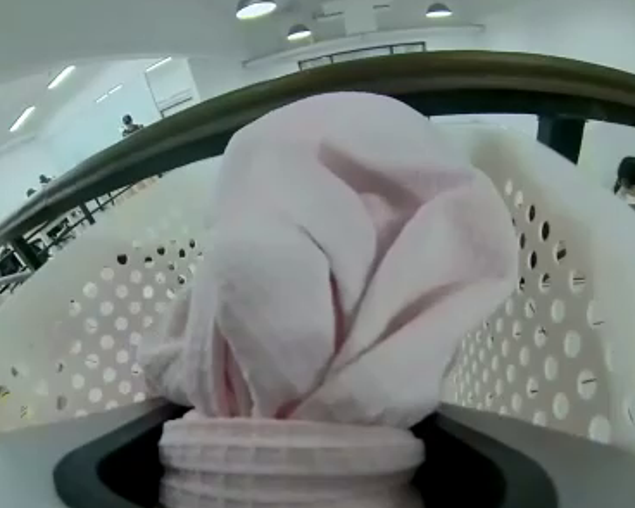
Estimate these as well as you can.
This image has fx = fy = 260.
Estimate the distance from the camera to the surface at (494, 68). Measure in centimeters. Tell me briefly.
The camera is 25 cm from the surface at (494, 68).
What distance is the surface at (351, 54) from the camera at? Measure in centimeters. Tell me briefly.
603 cm from the camera.
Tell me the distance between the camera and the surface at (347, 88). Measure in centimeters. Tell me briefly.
Roughly 29 cm from the viewpoint.
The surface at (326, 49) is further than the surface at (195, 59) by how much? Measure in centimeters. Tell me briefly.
That's about 169 cm.
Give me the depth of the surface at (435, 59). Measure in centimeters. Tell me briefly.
Roughly 26 cm.
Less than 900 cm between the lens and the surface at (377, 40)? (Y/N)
Y
